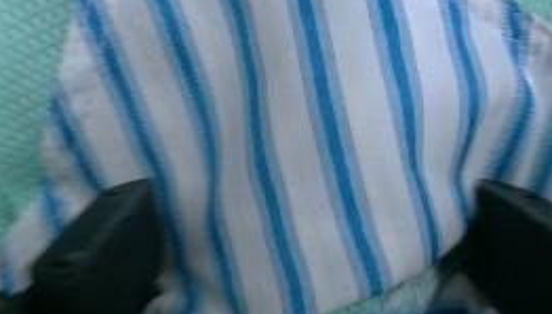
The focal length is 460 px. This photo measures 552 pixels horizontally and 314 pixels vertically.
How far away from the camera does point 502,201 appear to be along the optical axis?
79 mm

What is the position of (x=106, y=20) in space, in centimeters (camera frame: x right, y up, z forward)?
(-2.9, 2.3, 8.0)

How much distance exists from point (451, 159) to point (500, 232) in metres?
0.015

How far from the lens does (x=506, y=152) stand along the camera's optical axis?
8.3 cm

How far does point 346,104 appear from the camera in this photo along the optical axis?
0.080m

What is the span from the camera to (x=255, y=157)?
0.269ft

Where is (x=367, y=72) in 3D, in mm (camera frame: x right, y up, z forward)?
(16, 14, 80)

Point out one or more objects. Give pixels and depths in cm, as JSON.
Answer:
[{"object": "striped cloth", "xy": [323, 127], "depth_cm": 8.1}]

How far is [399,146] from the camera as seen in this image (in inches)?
3.19

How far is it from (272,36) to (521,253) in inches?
2.17

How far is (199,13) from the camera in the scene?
0.079 m

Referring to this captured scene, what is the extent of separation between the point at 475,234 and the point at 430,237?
1.0 cm

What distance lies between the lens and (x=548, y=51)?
8.0 centimetres

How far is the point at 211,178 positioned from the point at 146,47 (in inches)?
0.99

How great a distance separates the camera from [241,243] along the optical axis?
83 mm
